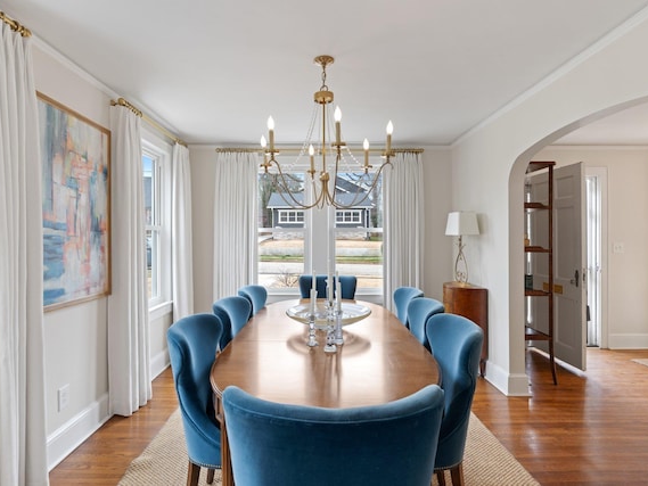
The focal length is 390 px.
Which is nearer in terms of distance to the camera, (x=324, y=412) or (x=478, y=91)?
(x=324, y=412)

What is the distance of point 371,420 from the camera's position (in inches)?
38.6

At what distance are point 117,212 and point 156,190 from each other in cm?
124

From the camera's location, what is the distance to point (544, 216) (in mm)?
4278

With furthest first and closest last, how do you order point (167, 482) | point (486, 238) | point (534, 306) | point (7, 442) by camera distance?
point (534, 306)
point (486, 238)
point (167, 482)
point (7, 442)

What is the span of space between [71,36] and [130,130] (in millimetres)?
931

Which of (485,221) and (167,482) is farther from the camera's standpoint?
(485,221)

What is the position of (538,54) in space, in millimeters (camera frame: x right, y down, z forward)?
(1343, -1187, 2466)

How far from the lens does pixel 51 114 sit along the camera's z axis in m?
2.32

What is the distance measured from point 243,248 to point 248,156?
3.69 ft

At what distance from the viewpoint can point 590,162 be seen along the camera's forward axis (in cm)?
480

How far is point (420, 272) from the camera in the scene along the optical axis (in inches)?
186

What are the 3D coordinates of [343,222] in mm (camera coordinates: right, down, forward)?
(243, -260, 4929)

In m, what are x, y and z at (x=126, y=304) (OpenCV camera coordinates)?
(-1.54, 0.48, 3.00)

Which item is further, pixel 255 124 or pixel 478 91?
pixel 255 124

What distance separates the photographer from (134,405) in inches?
120

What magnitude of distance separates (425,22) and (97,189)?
7.99ft

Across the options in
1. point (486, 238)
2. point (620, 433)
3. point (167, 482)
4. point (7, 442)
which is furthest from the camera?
point (486, 238)

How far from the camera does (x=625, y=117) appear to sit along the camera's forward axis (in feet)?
12.1

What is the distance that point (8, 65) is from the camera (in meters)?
1.86

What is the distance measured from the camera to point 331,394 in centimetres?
144

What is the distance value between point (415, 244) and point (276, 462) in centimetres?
394

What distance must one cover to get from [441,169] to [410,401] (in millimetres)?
4257
